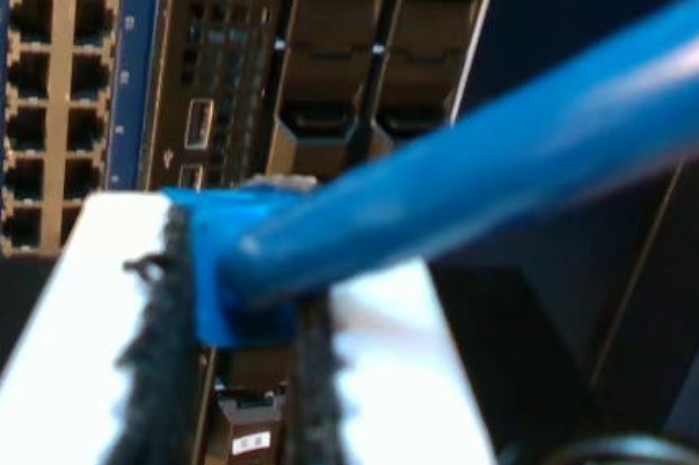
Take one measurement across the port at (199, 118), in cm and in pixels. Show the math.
Real size ≈ 1.4 cm
Endpoints: (196, 148), (202, 98)
Apparent size = √((202 − 196)² + (148 − 98)²) = 50 px
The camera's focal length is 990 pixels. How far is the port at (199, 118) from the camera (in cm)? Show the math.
Distance = focal length × real size ÷ apparent size = 990 × 1.4 ÷ 50 = 27.7 cm
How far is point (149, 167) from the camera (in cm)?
26.9
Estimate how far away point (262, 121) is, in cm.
27.2
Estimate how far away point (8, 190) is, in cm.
26.6
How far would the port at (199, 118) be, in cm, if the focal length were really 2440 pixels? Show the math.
Distance = focal length × real size ÷ apparent size = 2440 × 1.4 ÷ 50 = 68.3 cm
